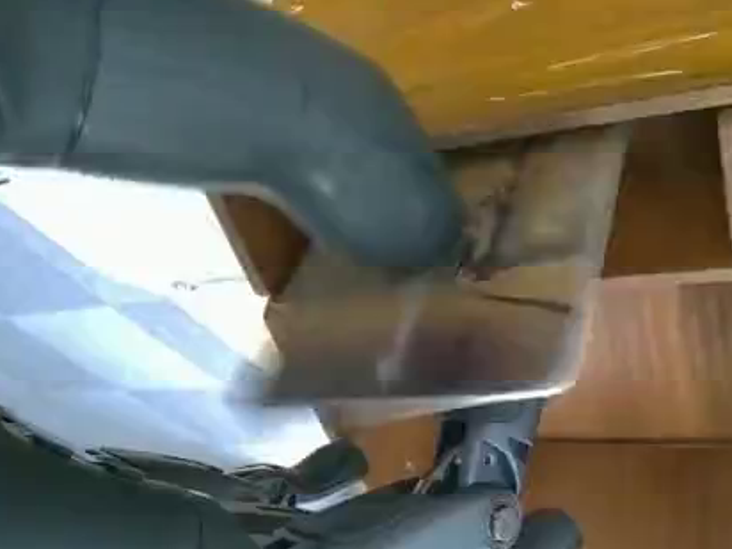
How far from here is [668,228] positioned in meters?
0.13

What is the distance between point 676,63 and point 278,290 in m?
0.09

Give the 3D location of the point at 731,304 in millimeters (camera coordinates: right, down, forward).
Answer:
(88, 7, 177)

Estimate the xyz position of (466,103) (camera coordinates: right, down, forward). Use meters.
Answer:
(0.017, -0.029, 0.131)

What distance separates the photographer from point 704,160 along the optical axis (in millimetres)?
137

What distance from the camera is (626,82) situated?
115 mm

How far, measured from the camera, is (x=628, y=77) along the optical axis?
0.377 ft

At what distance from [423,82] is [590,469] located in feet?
0.43

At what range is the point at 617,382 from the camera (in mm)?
204

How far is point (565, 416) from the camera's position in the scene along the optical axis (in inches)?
8.65

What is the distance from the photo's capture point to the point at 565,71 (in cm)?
12.1

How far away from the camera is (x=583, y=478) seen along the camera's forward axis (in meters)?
0.21
